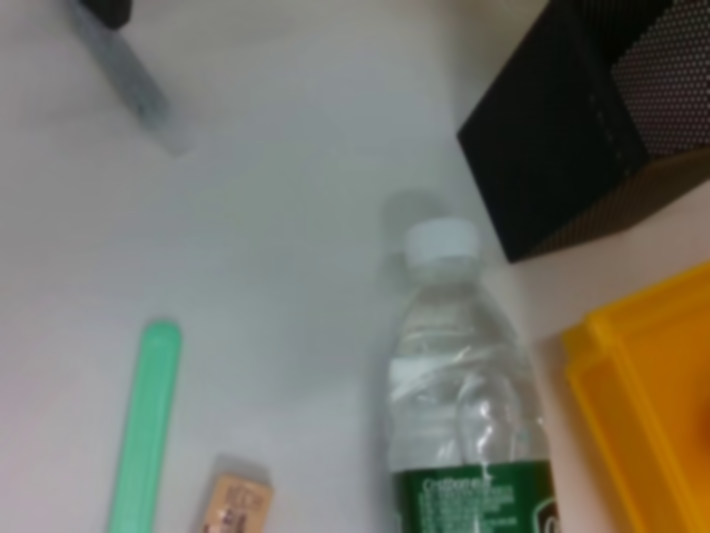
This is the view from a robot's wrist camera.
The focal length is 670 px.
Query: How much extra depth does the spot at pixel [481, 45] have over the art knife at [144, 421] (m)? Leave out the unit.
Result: 0.087
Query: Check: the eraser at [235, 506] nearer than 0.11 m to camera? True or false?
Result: false
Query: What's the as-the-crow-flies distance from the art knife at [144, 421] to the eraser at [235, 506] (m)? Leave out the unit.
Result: 0.048
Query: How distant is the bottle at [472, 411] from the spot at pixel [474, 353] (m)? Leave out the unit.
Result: 0.023
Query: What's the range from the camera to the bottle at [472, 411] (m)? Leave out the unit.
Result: 0.237
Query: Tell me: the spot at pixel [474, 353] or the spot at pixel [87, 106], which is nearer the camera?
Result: spot at pixel [474, 353]
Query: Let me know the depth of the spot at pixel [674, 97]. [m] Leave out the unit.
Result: 0.283
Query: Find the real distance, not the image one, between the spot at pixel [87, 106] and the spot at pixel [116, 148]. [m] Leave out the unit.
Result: 0.024
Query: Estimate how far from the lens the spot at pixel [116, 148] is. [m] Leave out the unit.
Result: 0.297
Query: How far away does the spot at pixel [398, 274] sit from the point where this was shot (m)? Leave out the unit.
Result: 0.304
